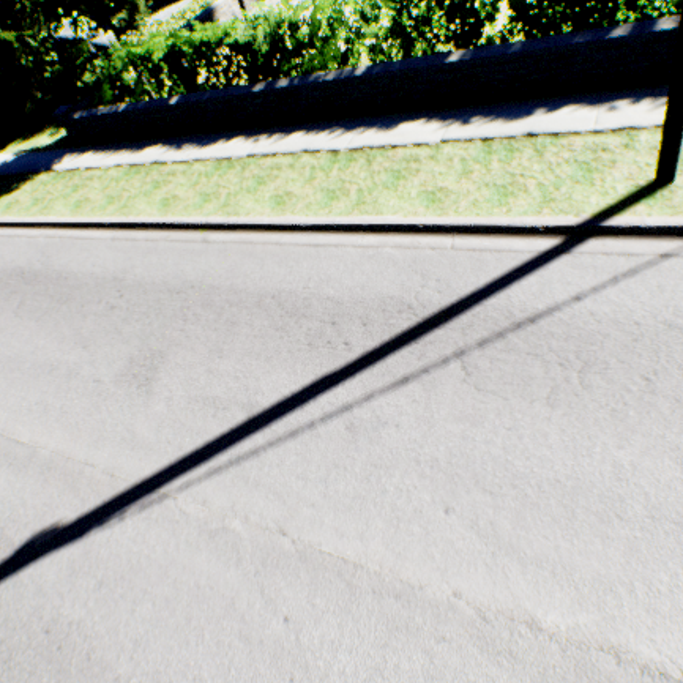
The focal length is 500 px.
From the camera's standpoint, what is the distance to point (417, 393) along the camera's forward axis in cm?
512

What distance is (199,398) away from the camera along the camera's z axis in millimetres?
6043

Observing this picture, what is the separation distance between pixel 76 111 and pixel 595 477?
49.5 ft

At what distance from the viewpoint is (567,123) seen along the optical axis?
747cm

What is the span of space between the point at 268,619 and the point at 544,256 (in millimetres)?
4793

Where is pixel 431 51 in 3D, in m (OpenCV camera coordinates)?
(1.61, -5.15, 9.15)

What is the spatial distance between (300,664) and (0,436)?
5271 mm

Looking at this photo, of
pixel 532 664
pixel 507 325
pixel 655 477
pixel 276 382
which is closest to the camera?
pixel 532 664

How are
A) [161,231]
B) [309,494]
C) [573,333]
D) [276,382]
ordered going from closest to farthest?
[309,494]
[573,333]
[276,382]
[161,231]

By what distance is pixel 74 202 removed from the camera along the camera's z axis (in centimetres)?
1126

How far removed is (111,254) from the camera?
9304 millimetres

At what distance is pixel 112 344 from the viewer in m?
7.34

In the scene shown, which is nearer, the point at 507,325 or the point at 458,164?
the point at 507,325

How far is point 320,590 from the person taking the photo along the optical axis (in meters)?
4.07

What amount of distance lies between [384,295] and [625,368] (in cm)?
280

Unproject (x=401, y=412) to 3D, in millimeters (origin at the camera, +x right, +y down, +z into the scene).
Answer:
(603, 718, 5022)

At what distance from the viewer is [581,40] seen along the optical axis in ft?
24.8

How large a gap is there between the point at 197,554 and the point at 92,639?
3.65ft

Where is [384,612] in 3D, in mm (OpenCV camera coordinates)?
(330, 2096, 3817)

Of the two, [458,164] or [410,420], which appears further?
[458,164]

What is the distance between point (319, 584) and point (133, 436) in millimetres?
3048

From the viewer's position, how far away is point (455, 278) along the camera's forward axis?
6.13m

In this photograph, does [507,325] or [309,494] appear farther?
[507,325]
